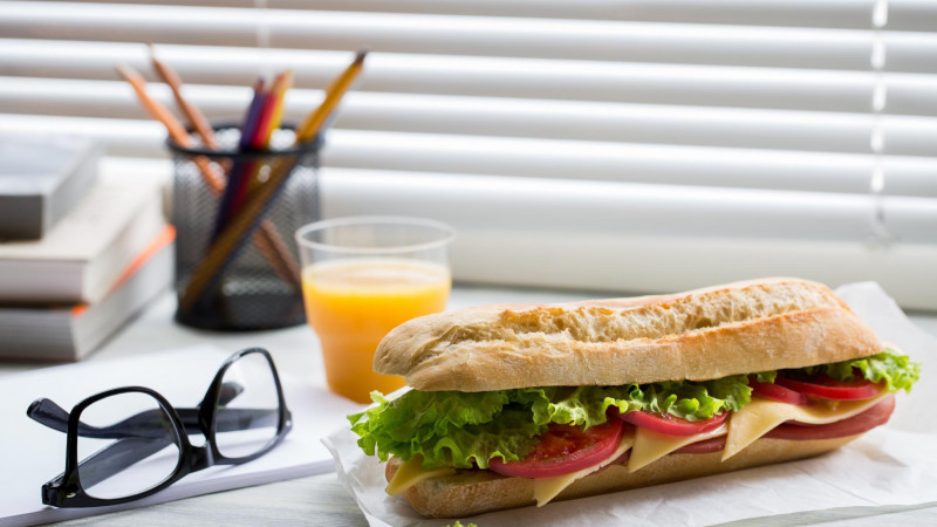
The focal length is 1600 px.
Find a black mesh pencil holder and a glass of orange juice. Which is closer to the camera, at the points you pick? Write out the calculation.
Black mesh pencil holder: pixel (261, 248), depth ~ 89.7 cm
Glass of orange juice: pixel (369, 289), depth ~ 77.3 cm
Depths: 77.3 < 89.7
Closer to the camera: glass of orange juice
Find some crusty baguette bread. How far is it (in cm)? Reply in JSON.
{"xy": [627, 339], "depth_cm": 69.1}
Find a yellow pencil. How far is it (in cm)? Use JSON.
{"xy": [264, 194], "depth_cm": 86.1}
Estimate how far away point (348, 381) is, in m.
0.793
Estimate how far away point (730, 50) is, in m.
0.896
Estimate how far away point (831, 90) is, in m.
0.896
